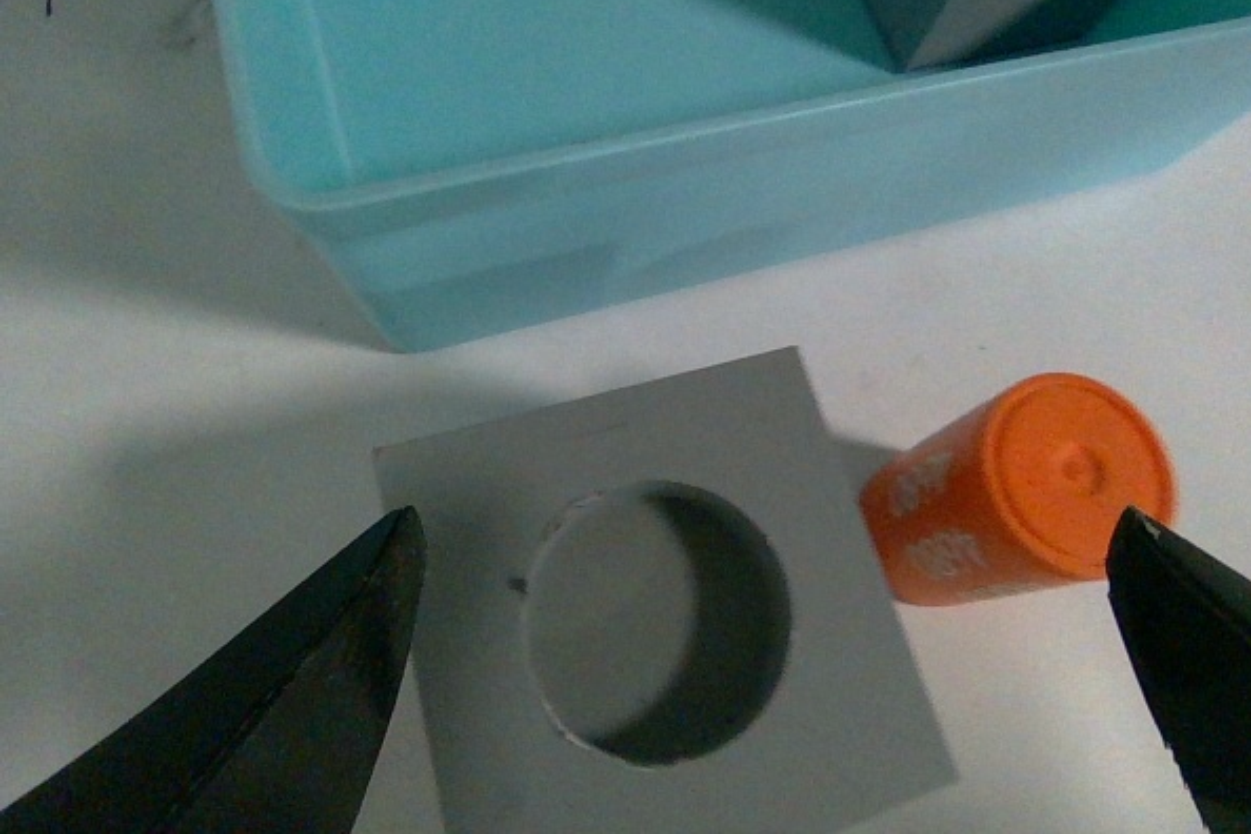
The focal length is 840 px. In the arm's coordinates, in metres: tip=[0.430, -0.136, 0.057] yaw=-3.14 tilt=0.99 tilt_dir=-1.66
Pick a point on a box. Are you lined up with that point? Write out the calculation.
Box: at (559, 70)
Spot straight below the gripper: (654, 613)
Gap right in the image ≈ -0.032 m
Gap up in the image ≈ 0.191 m
Image right, in the arm's axes = (cos(yaw), sin(yaw)) = (cos(-3.14), sin(-3.14)) = (-1.000, -0.002)
Image up, in the arm's axes = (-sin(yaw), cos(yaw)) = (0.002, -1.000)
Move = gap right × image right + gap up × image up = -0.032 × (-1.000, -0.002) + 0.191 × (0.002, -1.000) = (0.032, -0.191) m
New position = tip + move = (0.430, -0.136) + (0.032, -0.191) = (0.462, -0.327) m
Length of the move = √(0.032² + (-0.191)²) = 0.194 m
Lined up (within 0.02 m)? 0.194 ≥ 0.02, so no
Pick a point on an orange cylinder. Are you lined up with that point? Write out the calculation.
Orange cylinder: at (1003, 506)
Spot straight below the gripper: (654, 613)
Gap right in the image ≈ 0.072 m
Gap up in the image ≈ 0.023 m
Image right, in the arm's axes = (cos(yaw), sin(yaw)) = (cos(-3.14), sin(-3.14)) = (-1.000, -0.002)
Image up, in the arm's axes = (-sin(yaw), cos(yaw)) = (0.002, -1.000)
Move = gap right × image right + gap up × image up = 0.072 × (-1.000, -0.002) + 0.023 × (0.002, -1.000) = (-0.072, -0.023) m
New position = tip + move = (0.430, -0.136) + (-0.072, -0.023) = (0.358, -0.159) m
Length of the move = √((-0.072)² + (-0.023)²) = 0.076 m
Lined up (within 0.02 m)? 0.076 ≥ 0.02, so no
